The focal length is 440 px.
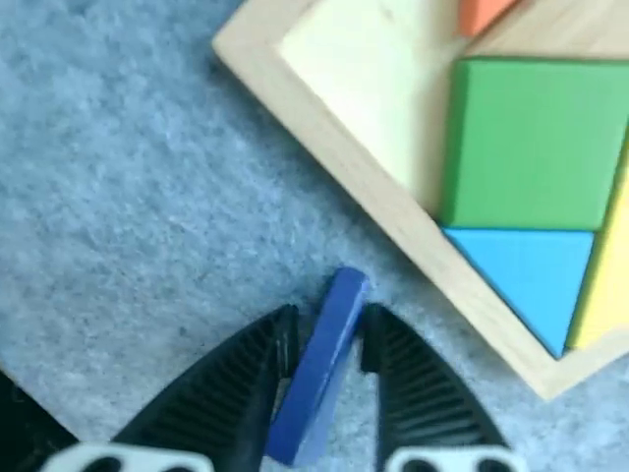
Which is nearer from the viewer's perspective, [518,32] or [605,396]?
[518,32]

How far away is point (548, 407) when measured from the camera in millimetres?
126

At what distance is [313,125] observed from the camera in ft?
0.296

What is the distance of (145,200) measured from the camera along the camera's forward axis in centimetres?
10.4

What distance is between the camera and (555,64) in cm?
8.3

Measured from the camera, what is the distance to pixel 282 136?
0.324 feet

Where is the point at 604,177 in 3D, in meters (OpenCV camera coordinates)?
(0.057, -0.012, 0.091)

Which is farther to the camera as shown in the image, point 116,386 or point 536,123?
point 116,386

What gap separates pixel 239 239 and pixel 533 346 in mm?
77

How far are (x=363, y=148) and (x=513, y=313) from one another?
0.054m

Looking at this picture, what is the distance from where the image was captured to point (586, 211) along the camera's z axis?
0.094 metres

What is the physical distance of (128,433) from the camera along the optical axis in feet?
0.259

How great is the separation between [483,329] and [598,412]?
51 millimetres

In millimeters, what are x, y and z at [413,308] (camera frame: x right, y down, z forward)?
(23, 19, 115)

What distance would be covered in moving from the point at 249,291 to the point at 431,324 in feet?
0.160

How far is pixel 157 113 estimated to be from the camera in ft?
0.317

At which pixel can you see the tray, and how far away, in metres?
(334, 143), 0.091 metres

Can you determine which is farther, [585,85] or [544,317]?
[544,317]
